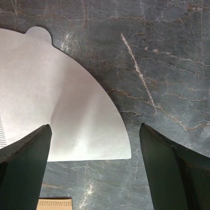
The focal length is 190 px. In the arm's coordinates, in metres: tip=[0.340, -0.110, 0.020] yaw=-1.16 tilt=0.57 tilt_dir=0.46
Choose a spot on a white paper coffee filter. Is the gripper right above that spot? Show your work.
White paper coffee filter: at (48, 92)
Spot straight below the gripper: (94, 124)
Gap right in the image: about -0.037 m
Gap up in the image: about 0.027 m
Image right, in the arm's axes = (cos(yaw), sin(yaw)) = (cos(-1.16), sin(-1.16)) = (0.399, -0.917)
Image up, in the arm's axes = (-sin(yaw), cos(yaw)) = (0.917, 0.399)
Move = gap right * image right + gap up * image up = -0.037 * (0.399, -0.917) + 0.027 * (0.917, 0.399) = (0.010, 0.045) m
Goal = tip + move = (0.340, -0.110) + (0.010, 0.045) = (0.350, -0.065) m
Distance to move = sqrt(0.010^2 + 0.045^2) = 0.046 m
Lined up (within 0.02 m)? 0.046 >= 0.02, so no
